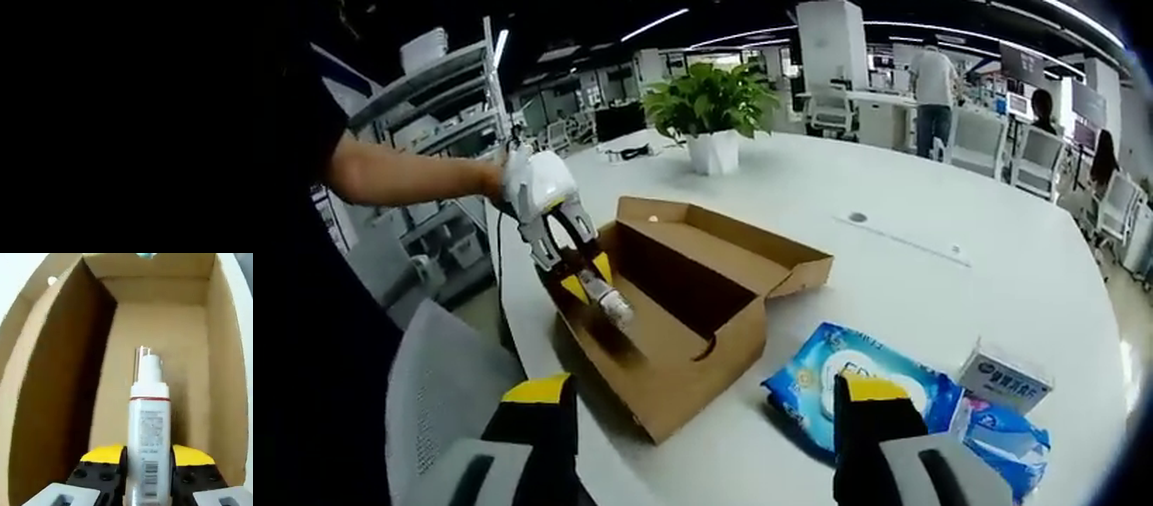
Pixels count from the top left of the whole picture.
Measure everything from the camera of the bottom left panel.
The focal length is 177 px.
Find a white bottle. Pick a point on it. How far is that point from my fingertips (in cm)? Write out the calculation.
Where the fingertips would meet: pixel (145, 432), depth ≈ 12.4 cm
White bottle: pixel (148, 429), depth ≈ 10.2 cm
Ahead = object depth − fingertip depth = 10.2 − 12.4 = -2.2 cm
Right of the fingertips ≈ 0.3 cm
Down from the fingertips ≈ -1.1 cm
Straight-line distance = √(ahead² + right² + down²) = √((-2.2)² + 0.3² + (-1.1)²) = 2.5 cm
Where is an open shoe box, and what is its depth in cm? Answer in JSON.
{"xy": [31, 387], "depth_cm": 11.5}
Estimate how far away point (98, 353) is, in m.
0.214
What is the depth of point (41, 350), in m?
0.127
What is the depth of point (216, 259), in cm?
15.5
